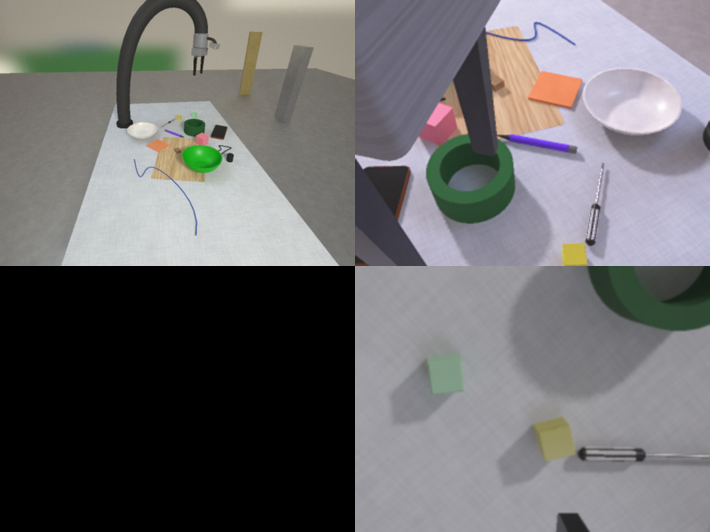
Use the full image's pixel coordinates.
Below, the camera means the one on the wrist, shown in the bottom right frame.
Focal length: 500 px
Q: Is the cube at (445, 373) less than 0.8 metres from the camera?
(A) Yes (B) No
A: (A) Yes
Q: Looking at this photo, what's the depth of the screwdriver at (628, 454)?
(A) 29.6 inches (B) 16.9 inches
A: (B) 16.9 inches
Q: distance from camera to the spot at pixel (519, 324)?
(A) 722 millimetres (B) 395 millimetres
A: (B) 395 millimetres
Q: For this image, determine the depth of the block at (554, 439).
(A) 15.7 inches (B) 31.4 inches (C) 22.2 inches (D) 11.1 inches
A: (A) 15.7 inches
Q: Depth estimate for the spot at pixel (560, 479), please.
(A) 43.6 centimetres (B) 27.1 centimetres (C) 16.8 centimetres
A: (A) 43.6 centimetres
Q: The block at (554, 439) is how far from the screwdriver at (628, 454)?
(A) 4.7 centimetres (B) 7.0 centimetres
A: (B) 7.0 centimetres
